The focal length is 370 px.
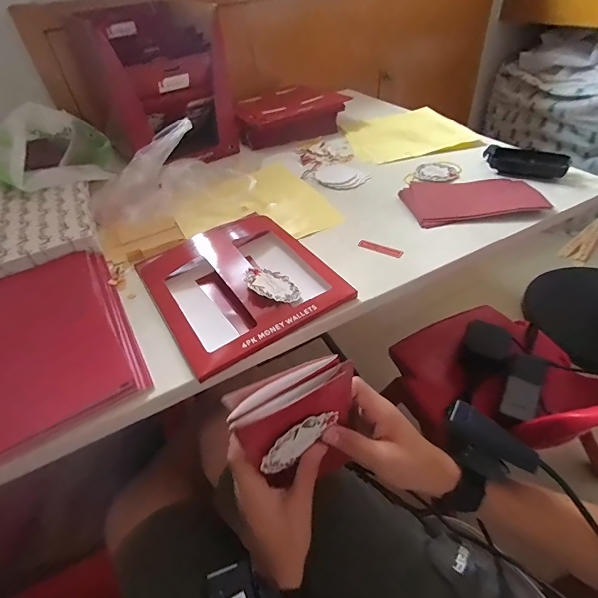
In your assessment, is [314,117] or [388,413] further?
[314,117]

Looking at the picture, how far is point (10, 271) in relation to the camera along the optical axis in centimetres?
47.6

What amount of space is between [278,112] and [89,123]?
41.8 cm

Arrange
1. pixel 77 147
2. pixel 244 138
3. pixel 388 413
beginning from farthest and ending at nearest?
pixel 244 138
pixel 77 147
pixel 388 413

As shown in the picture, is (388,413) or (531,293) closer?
(388,413)

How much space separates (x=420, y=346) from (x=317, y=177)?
38.0cm

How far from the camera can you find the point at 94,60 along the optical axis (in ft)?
2.480

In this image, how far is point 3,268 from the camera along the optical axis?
47.3cm

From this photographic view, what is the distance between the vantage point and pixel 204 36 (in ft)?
2.172

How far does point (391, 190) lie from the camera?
0.606 meters

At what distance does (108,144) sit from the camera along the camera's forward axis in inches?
32.19

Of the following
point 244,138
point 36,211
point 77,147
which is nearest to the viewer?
point 36,211

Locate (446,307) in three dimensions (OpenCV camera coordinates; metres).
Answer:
(0.503, 0.028, 1.250)

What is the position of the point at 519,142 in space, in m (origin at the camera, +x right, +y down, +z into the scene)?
(0.801, -0.567, 1.326)

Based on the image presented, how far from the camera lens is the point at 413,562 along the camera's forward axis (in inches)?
13.14

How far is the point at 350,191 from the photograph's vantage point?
1.988 feet

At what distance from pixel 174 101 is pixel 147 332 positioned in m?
0.462

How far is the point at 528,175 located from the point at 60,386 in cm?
73.7

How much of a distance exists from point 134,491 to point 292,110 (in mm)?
762

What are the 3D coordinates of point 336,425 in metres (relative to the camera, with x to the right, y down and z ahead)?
(0.031, 0.104, 0.300)

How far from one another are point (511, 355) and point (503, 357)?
0.016 meters

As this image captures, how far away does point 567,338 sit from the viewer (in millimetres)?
1073

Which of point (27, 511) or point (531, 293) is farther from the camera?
point (531, 293)
